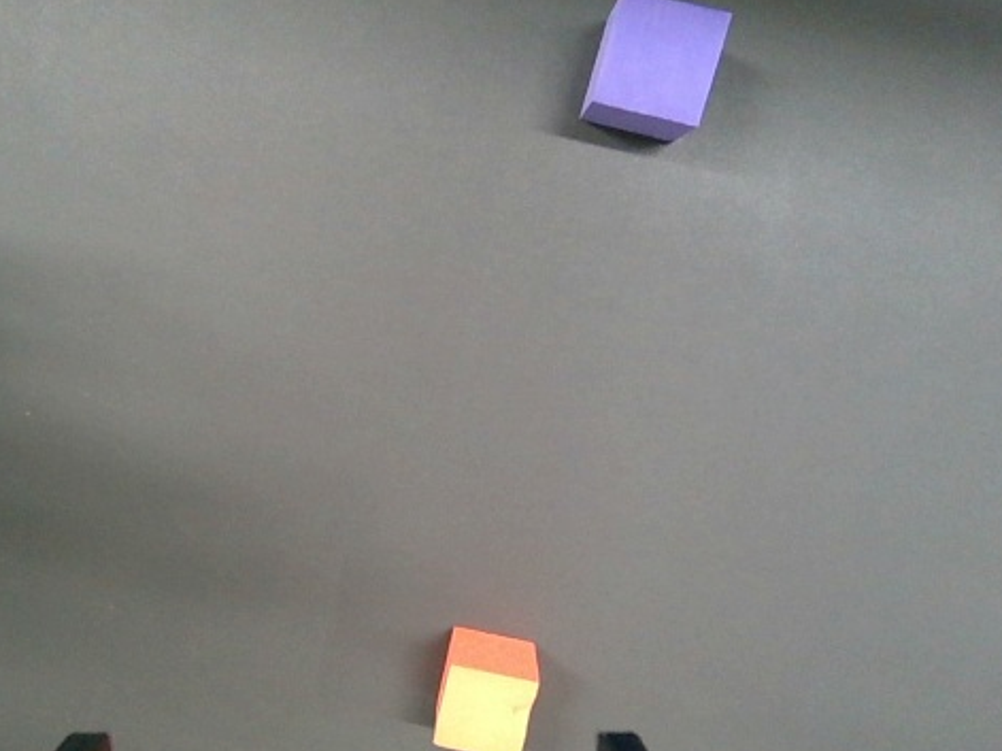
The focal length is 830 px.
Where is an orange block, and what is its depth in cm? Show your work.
Pixel: (488, 690)
Edge pixels: (440, 684), (532, 704)
Size in pixels = sqrt((532 - 440)^2 + (704 - 684)^2) = 94 px
Real size ≈ 6.1 cm
Distance = focal length * real size / size in pixels = 830 * 6.1 / 94 = 53.9 cm
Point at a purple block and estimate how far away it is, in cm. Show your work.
Pixel: (658, 54)
Edge pixels: (601, 50), (711, 82)
Size in pixels = sqrt((711 - 601)^2 + (82 - 50)^2) = 115 px
Real size ≈ 6.3 cm
Distance = focal length * real size / size in pixels = 830 * 6.3 / 115 = 45.5 cm
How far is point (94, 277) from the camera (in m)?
0.570
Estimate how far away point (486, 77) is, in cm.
51.5
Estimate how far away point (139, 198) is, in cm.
55.5
